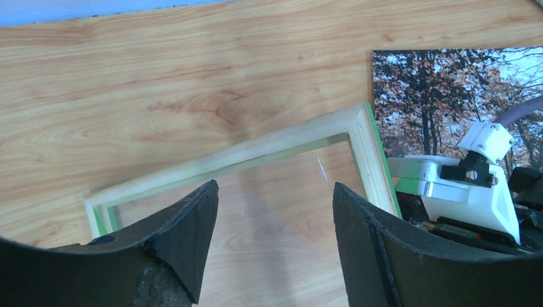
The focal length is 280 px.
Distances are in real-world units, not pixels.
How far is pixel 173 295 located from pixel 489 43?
594 mm

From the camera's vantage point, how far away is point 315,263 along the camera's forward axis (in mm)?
385

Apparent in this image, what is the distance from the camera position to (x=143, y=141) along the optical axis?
1.165 feet

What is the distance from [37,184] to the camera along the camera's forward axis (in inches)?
12.99

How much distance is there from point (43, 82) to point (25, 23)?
7.7cm

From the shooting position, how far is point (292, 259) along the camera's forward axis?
37.9 cm

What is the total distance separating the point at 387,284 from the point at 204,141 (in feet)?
1.061

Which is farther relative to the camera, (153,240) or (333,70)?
(333,70)

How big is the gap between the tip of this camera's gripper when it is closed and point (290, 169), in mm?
239

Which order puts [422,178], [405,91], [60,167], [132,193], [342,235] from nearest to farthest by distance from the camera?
[342,235]
[422,178]
[132,193]
[60,167]
[405,91]

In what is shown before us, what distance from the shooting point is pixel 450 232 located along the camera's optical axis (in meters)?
0.186

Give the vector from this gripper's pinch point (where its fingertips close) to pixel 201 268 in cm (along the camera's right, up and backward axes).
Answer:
(-3.1, -3.1, 3.1)

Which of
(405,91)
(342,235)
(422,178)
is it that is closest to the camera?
(342,235)

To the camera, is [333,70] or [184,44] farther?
[333,70]

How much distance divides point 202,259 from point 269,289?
0.286 metres

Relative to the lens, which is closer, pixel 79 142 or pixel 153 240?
pixel 153 240

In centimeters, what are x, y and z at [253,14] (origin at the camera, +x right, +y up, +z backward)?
(-3.3, 20.3, -39.3)

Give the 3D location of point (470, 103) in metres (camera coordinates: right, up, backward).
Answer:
(0.287, 0.078, -0.404)

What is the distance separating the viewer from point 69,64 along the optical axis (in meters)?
0.345

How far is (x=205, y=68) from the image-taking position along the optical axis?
376 millimetres

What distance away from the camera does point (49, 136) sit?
13.21 inches

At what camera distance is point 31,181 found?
0.329 meters

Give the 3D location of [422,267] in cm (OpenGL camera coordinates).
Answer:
(3.2, -2.4, -6.0)

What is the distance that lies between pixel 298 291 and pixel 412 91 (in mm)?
329

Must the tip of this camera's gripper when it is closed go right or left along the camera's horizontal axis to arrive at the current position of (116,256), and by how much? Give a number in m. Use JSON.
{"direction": "left", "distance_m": 0.031}

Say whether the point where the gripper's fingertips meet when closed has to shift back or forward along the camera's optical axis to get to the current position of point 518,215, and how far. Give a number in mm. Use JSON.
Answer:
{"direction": "forward", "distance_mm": 48}

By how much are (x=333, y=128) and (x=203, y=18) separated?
298 mm
